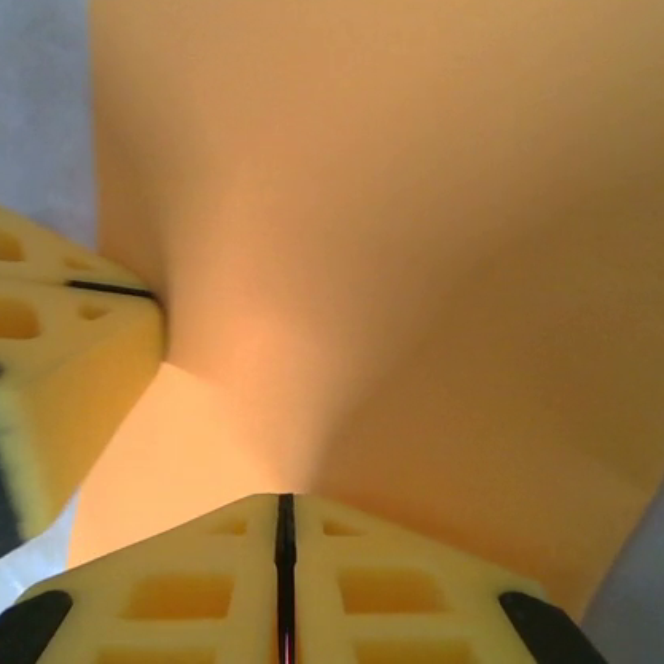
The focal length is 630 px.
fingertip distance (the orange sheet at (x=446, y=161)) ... 5.7cm.
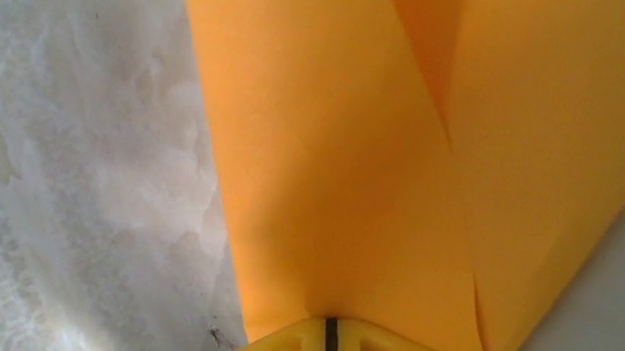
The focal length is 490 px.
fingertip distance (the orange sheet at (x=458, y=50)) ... 6.0cm.
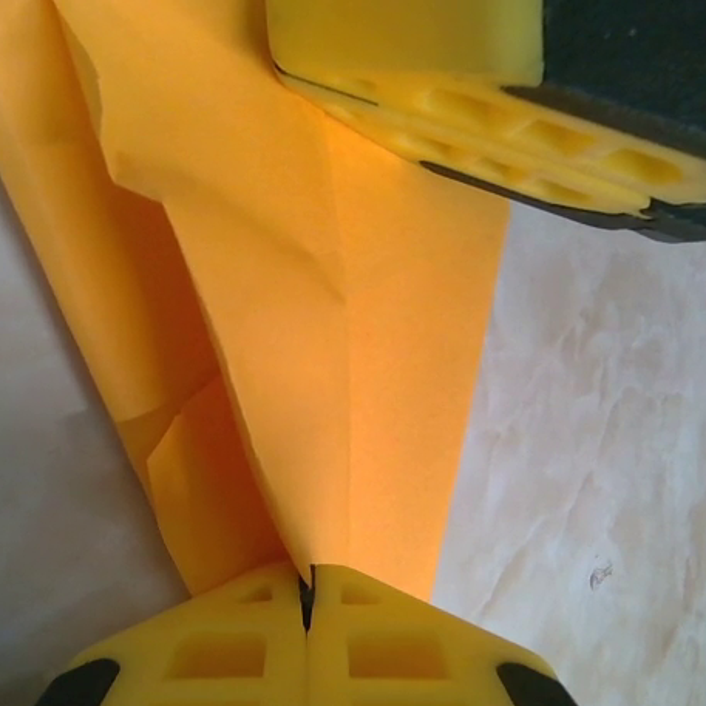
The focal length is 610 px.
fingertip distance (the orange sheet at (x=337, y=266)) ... 5.3cm.
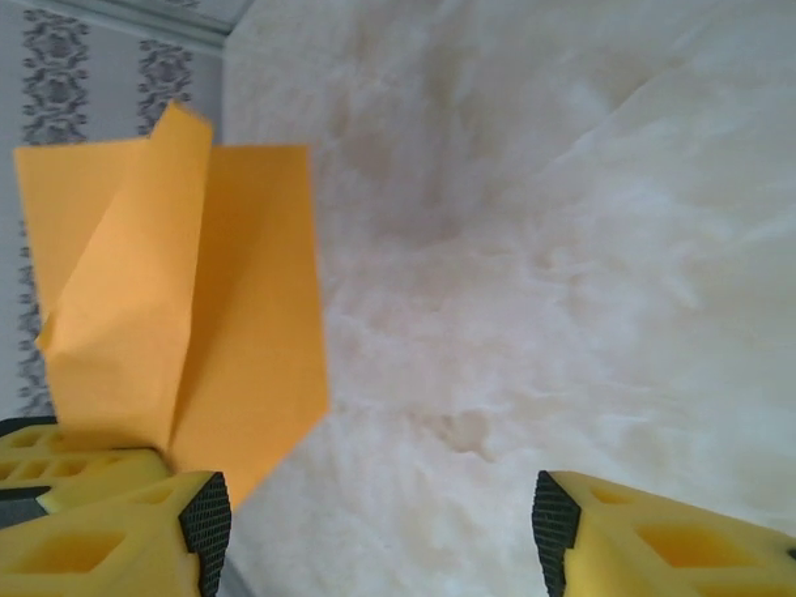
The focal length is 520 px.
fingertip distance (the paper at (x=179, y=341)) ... 10.7cm.
